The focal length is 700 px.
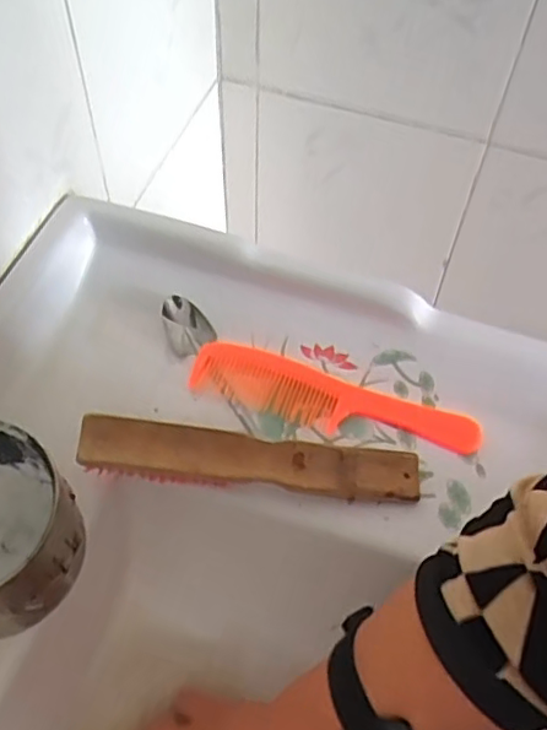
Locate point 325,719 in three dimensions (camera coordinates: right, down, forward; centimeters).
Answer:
(2.5, 17.3, 33.2)

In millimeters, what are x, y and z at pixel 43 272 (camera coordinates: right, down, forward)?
(-162, -64, 496)

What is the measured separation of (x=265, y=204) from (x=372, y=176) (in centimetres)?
13.9

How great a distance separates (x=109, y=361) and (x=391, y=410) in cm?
20.0

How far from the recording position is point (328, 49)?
25.56 inches

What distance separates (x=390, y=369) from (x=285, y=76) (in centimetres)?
36.8

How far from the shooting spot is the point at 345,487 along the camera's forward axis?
1.398ft

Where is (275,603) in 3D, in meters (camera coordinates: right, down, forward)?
(0.001, 0.159, 0.459)

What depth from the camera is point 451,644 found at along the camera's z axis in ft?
0.952

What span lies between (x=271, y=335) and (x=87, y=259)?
145mm

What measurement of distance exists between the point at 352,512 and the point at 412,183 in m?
0.482

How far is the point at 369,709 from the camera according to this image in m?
0.319

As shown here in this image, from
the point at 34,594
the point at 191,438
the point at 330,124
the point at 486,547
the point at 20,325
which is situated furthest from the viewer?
the point at 330,124

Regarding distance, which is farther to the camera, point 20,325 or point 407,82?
point 407,82

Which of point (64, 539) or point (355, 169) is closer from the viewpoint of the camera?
point (64, 539)

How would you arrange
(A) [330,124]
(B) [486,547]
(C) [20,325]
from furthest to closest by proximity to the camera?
(A) [330,124]
(C) [20,325]
(B) [486,547]

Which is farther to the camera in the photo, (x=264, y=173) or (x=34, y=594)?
(x=264, y=173)

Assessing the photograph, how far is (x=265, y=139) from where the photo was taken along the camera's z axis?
79.3 centimetres

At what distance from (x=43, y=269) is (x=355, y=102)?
0.376 meters

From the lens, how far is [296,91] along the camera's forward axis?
2.365 feet

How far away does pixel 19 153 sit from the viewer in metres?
0.474

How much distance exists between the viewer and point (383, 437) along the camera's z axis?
465 mm

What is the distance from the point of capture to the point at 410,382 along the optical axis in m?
0.485
